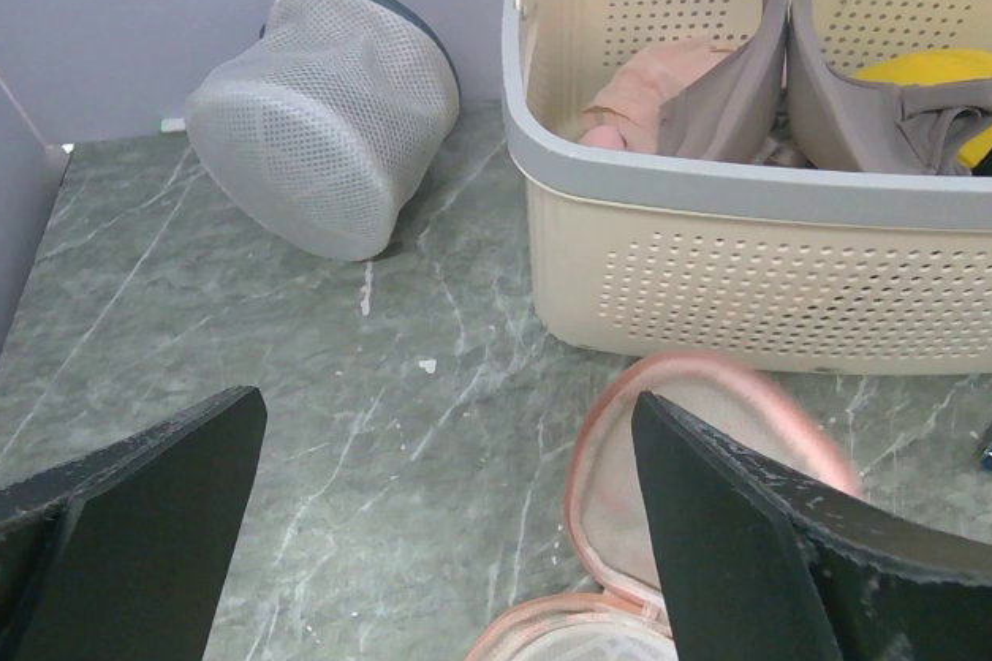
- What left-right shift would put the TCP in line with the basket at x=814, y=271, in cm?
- Right by 17.9 centimetres.
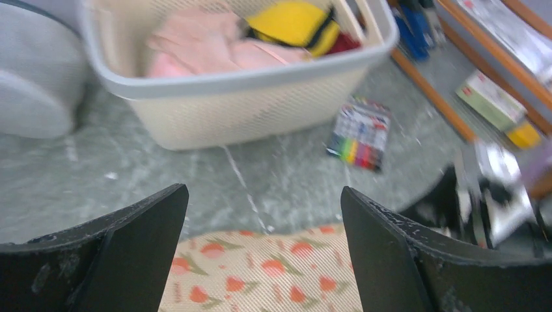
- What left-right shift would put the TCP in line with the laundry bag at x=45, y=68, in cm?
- Left by 29.6 centimetres.
